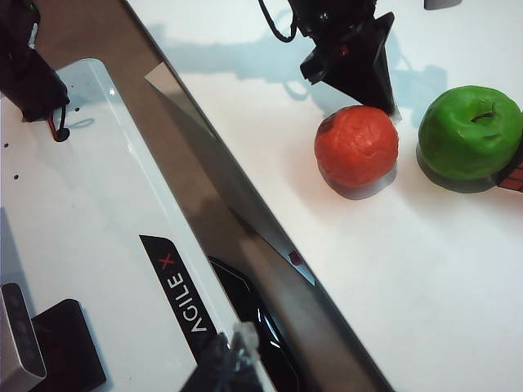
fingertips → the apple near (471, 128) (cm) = 28
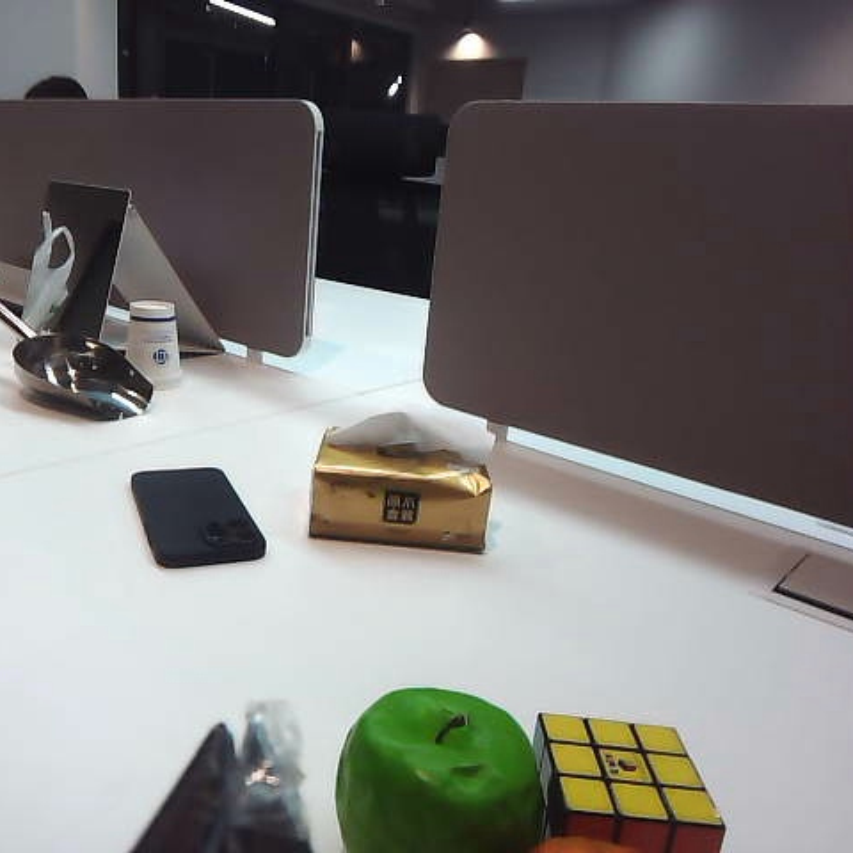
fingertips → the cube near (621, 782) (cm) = 26
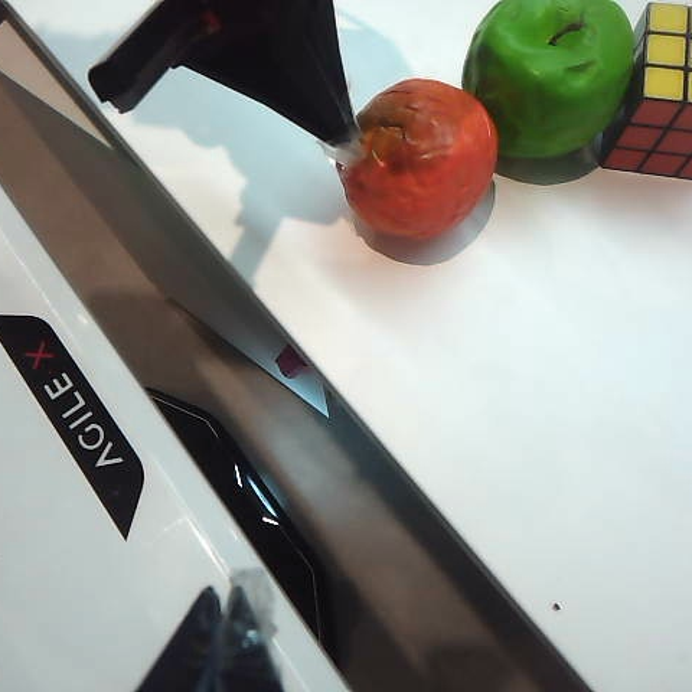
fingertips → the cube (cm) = 32
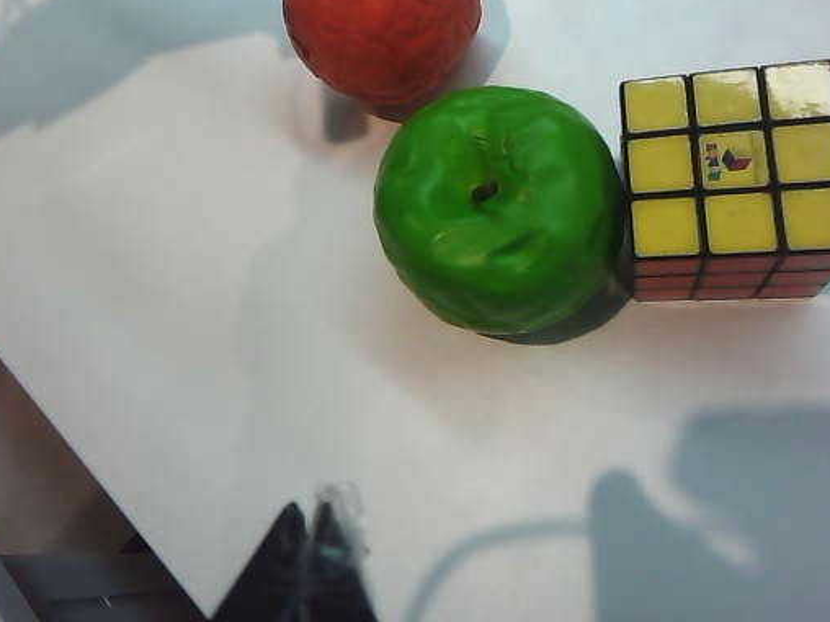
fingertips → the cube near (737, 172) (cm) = 16
